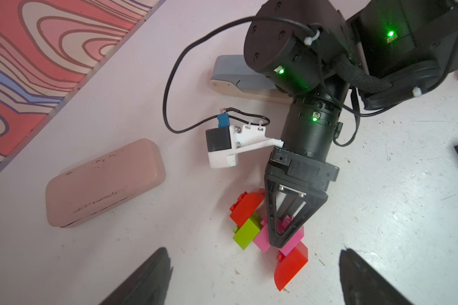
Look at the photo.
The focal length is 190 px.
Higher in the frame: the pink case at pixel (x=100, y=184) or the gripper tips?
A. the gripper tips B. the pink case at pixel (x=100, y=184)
B
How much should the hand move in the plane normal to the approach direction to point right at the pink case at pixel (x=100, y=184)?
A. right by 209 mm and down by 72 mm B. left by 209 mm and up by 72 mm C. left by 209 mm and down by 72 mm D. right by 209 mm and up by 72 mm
C
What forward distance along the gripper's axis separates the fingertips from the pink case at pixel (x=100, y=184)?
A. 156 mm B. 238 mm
A
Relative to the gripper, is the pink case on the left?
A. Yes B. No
A
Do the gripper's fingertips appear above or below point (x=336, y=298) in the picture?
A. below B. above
B
